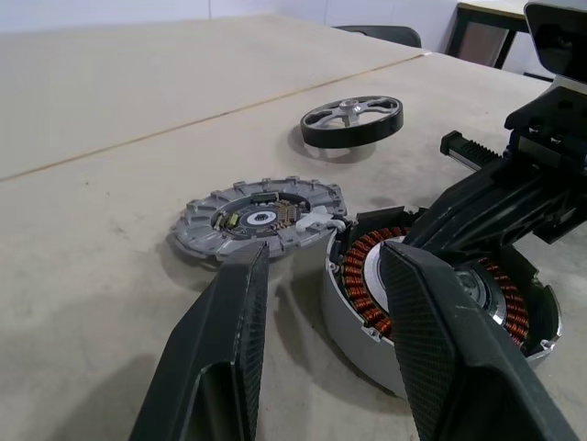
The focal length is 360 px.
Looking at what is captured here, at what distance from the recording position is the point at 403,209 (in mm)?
168

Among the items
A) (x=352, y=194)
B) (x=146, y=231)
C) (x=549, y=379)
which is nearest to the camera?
(x=549, y=379)

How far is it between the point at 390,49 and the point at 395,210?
1.755ft

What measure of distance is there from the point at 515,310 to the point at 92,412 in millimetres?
149

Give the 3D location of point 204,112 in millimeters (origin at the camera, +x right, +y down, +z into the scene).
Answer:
(-74, -94, 307)

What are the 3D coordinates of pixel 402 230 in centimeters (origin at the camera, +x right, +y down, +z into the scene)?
(5.1, 0.3, 16.5)

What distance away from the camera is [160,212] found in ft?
0.635

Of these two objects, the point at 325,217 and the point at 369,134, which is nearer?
the point at 325,217

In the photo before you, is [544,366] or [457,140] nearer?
[544,366]

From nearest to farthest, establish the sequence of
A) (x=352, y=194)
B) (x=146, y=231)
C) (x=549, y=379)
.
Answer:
(x=549, y=379) → (x=146, y=231) → (x=352, y=194)

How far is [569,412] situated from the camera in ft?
0.419

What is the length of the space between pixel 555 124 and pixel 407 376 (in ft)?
0.406

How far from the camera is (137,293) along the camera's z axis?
0.488 ft

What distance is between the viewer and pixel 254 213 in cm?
18.0

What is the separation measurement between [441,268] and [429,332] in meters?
0.018

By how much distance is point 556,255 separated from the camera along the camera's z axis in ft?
0.645

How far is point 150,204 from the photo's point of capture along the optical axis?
199 millimetres

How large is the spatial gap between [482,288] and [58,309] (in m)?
0.165

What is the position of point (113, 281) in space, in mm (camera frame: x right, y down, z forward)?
(-76, 25, 152)

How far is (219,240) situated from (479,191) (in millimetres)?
111

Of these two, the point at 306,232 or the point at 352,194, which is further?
the point at 352,194

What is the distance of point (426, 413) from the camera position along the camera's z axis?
72 millimetres

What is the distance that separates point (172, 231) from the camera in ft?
0.595
